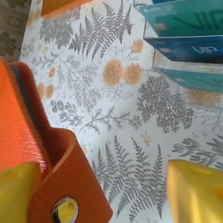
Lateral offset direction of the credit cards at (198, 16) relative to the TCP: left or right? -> Right!
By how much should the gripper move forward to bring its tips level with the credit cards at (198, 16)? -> About 5.4in along the axis.
